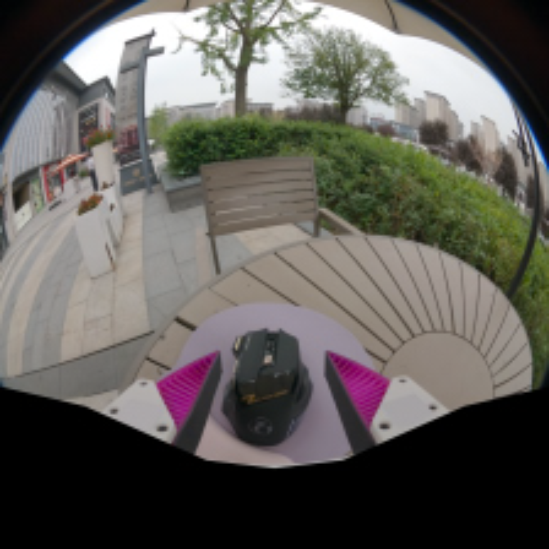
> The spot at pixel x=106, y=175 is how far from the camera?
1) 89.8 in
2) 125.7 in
2
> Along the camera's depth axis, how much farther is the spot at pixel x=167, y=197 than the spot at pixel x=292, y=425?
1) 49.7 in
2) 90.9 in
2
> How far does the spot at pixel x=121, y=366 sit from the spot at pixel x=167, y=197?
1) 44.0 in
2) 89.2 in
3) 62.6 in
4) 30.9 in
2
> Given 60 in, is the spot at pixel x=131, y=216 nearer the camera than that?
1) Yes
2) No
2
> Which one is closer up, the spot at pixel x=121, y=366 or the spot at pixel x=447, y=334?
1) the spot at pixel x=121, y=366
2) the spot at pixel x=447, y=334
2
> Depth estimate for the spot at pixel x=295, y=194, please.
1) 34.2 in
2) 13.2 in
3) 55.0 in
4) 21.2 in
1
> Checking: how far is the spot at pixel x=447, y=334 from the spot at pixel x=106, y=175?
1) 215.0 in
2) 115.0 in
1
